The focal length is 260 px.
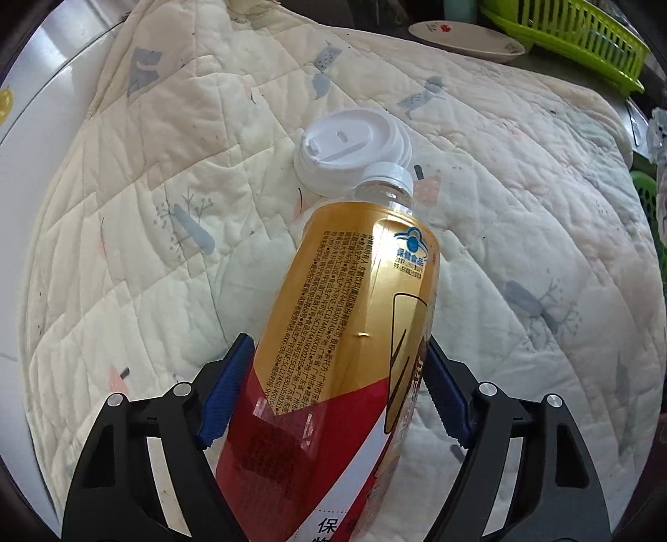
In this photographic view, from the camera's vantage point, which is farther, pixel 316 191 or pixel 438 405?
pixel 316 191

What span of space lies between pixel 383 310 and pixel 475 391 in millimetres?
43

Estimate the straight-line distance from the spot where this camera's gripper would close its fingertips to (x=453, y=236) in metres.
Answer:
0.092

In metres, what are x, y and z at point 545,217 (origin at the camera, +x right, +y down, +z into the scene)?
(0.145, -0.036, 0.132)

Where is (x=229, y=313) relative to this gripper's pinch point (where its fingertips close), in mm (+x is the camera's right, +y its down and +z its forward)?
(-72, -5, 31)

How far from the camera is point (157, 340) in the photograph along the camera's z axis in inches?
6.15

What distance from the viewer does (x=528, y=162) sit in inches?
5.85

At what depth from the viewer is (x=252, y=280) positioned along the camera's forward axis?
0.167 m

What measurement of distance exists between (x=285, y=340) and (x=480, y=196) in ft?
0.498

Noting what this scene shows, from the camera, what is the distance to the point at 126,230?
0.151 metres

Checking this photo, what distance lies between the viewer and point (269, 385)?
0.076 metres

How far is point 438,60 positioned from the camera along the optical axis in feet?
0.674

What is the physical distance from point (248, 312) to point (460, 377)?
0.130 meters

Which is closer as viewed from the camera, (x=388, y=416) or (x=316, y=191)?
(x=388, y=416)

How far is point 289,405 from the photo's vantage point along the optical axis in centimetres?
7.1

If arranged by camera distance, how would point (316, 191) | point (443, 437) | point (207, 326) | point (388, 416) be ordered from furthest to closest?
point (316, 191), point (207, 326), point (443, 437), point (388, 416)

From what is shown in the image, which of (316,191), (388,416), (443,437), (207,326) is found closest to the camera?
(388,416)

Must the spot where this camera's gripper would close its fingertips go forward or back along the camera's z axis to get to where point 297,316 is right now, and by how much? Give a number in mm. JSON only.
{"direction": "back", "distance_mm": 46}

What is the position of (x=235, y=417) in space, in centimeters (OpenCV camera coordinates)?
(-3.6, 5.3, 7.6)

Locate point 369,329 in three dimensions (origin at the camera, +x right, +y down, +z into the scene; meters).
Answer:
(0.010, 0.019, 0.078)

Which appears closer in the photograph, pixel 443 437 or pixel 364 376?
pixel 364 376

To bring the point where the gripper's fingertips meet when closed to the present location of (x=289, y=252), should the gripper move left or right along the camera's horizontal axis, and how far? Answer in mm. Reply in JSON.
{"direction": "left", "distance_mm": 31}

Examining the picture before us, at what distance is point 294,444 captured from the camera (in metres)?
0.065

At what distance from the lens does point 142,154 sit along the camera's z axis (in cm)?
14.3

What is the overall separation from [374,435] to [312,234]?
0.075m

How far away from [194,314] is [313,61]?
27.0 centimetres

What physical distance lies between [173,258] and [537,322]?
252 millimetres
